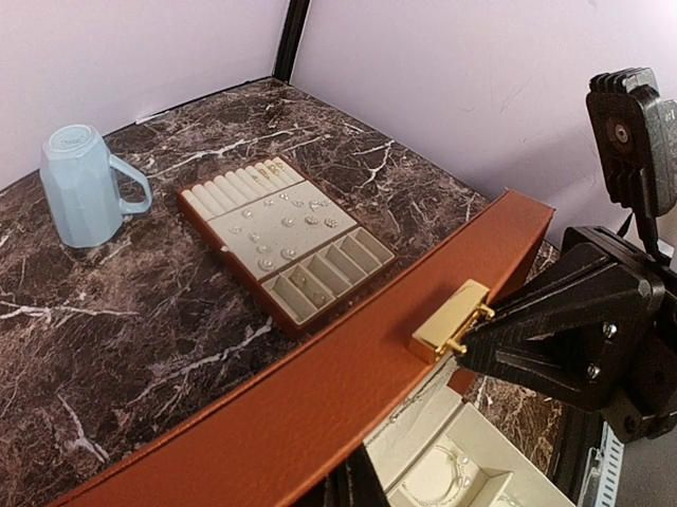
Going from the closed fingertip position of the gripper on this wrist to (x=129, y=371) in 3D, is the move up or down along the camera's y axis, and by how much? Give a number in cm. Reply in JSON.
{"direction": "down", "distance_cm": 4.4}

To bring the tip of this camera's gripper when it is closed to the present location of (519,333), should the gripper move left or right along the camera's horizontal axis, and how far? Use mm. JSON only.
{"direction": "right", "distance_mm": 70}

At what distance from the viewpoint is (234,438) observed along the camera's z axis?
0.069 m

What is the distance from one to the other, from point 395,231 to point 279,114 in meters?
0.302

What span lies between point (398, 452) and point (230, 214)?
280mm

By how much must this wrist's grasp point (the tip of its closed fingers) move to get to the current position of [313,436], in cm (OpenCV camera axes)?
(-0.6, -1.5, -2.2)

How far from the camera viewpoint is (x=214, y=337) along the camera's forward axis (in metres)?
0.306

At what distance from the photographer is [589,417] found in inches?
13.32

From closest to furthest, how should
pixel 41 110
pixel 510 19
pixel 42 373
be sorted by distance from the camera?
1. pixel 42 373
2. pixel 41 110
3. pixel 510 19

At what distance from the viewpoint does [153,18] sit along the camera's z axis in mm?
412

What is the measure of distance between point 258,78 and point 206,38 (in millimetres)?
197

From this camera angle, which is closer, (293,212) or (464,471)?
(464,471)

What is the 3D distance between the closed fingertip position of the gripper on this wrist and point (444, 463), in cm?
24.3

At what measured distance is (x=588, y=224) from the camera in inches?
21.89

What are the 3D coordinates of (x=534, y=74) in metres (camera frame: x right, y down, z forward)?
(0.342, -0.301, 0.486)

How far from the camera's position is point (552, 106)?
49.7 cm

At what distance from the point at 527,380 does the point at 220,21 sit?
66.2 centimetres

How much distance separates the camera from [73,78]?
0.365 m

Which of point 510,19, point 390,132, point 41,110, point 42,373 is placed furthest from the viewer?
point 390,132

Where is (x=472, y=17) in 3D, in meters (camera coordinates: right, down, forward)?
(0.243, -0.404, 0.492)

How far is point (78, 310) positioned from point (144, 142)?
11.01 inches

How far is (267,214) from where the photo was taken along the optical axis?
39.0 centimetres

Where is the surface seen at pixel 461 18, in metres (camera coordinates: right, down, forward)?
(0.227, -0.406, 0.503)

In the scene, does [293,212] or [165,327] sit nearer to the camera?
[165,327]

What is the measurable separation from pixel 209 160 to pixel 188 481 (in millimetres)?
461

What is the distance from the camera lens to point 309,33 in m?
0.678

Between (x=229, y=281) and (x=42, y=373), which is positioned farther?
(x=229, y=281)
